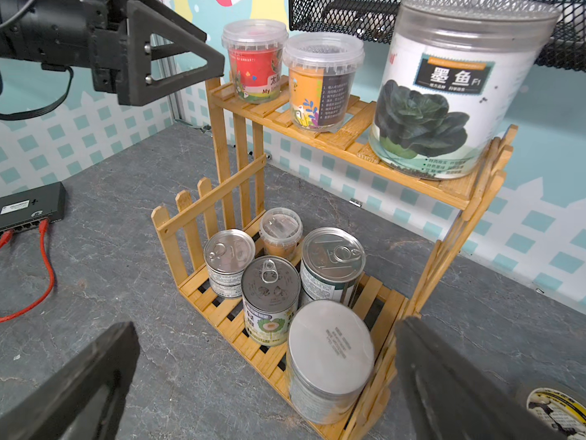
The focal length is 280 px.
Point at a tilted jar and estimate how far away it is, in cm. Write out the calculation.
Location: (328, 356)
Edges: (287, 360), (373, 365)
Apparent span = √((373 − 287)² + (365 − 360)²) = 86 px
Physical span ≈ 8.3 cm
Depth = focal length × physical span ÷ apparent span = 280 × 8.3 ÷ 86 = 27.0 cm
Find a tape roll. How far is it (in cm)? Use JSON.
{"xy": [559, 413], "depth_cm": 32.4}
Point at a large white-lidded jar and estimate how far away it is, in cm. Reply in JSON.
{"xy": [449, 87], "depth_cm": 16.9}
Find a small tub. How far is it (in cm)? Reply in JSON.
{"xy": [280, 231], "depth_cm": 43.9}
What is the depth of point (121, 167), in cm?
70.5
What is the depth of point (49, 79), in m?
0.619
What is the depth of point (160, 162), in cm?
72.1
